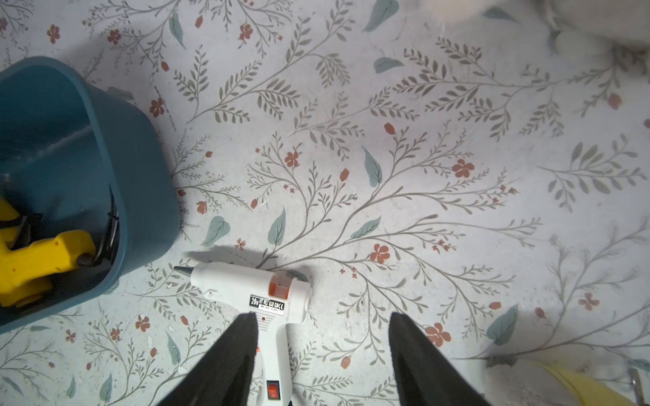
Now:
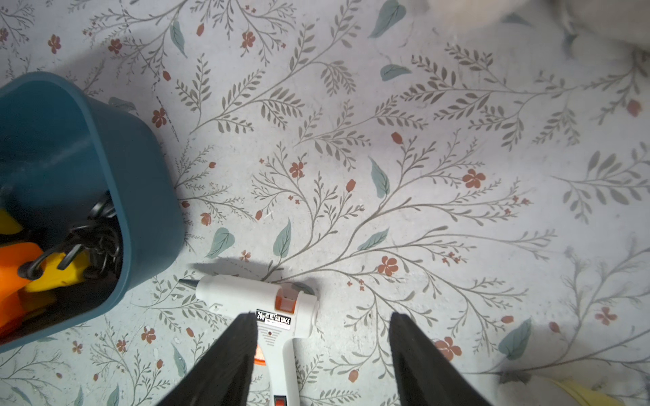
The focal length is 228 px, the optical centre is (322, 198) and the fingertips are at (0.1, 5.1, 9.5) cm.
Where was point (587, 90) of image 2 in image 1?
[571, 84]
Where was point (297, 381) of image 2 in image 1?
[290, 368]
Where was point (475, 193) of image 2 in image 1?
[464, 182]
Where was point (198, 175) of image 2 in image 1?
[195, 164]
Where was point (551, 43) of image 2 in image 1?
[537, 39]
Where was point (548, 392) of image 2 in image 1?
[533, 374]
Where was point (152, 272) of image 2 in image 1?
[147, 259]
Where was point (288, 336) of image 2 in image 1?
[281, 321]
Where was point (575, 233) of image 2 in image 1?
[560, 222]
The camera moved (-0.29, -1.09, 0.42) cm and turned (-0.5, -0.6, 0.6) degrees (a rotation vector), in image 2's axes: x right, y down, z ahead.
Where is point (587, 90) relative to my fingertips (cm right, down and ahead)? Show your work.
Same point in image 1: (571, 84)
Lens distortion: small
Without the rotation = (571, 84) rotated by (0.5, 0.6, -0.6) degrees = (576, 77)
Shift in y = 77 - 90 = -13 px
Pixels from centre = 77 - 198 = -121 px
Depth = (focal length × move down - pixels from centre × move ahead) / shift = (228 × (-1.09) - (-121) × 0.42) / (-13) = (-248.52 - (-50.82)) / (-13) = -197.7 / (-13) = 15.2 cm
Right of the camera ≈ 17.8 cm
Down from the camera ≈ -6.8 cm
Offset = (right, down, depth) - fingertips = (17.8, -6.8, 15.2) - (0.1, 5.1, 9.5) = (17.7, -11.9, 5.7) cm
Between the fingers? no
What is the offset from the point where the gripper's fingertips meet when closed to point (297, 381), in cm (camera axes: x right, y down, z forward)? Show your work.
Same point in image 1: (290, 368)
Lens distortion: small
Without the rotation = (290, 368) rotated by (0.5, 0.6, -0.6) degrees = (294, 365)
Shift in y = 365 - 381 = -16 px
Pixels from centre = 365 - 198 = 167 px
Depth = (focal length × move down - pixels from centre × move ahead) / shift = (228 × (-1.09) - 167 × 0.42) / (-16) = (-248.52 - 70.14) / (-16) = -318.66 / (-16) = 19.9 cm
Right of the camera ≈ -2.2 cm
Down from the camera ≈ 14.9 cm
Offset = (right, down, depth) - fingertips = (-2.2, 14.9, 19.9) - (0.1, 5.1, 9.5) = (-2.3, 9.8, 10.4) cm
Between the fingers? no
